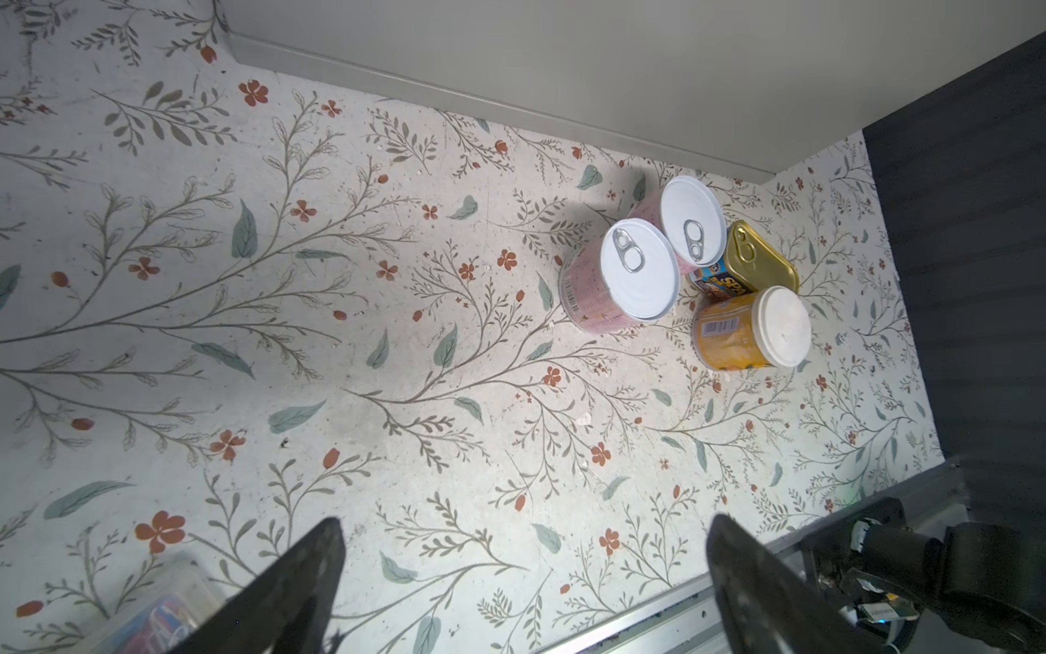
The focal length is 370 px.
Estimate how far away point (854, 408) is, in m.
0.464
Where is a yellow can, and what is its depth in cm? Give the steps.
Position in the image: (749, 330)
Endpoints: (750, 294), (753, 367)
Span in the image = sqrt((753 - 750)**2 + (367 - 294)**2) = 73 px
Real span ~ 6.0 cm
Distance = focal length * real span / span in the image = 370 * 6.0 / 73 = 30.4 cm
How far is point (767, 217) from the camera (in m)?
0.454
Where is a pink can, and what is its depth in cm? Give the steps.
Position in the image: (684, 212)
Endpoints: (657, 190), (720, 257)
Span in the image = sqrt((720 - 657)**2 + (257 - 190)**2) = 92 px
Real span ~ 7.9 cm
Distance = focal length * real span / span in the image = 370 * 7.9 / 92 = 31.8 cm
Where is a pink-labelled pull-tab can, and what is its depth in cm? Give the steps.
Position in the image: (619, 280)
Endpoints: (559, 290), (675, 261)
Span in the image = sqrt((675 - 559)**2 + (290 - 261)**2) = 120 px
Real span ~ 9.3 cm
Distance = focal length * real span / span in the image = 370 * 9.3 / 120 = 28.7 cm
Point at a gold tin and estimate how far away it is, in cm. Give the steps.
Position in the image: (749, 268)
Endpoints: (729, 298), (774, 248)
Span in the image = sqrt((774 - 729)**2 + (298 - 248)**2) = 67 px
Real span ~ 6.4 cm
Distance = focal length * real span / span in the image = 370 * 6.4 / 67 = 35.3 cm
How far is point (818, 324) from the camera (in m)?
0.461
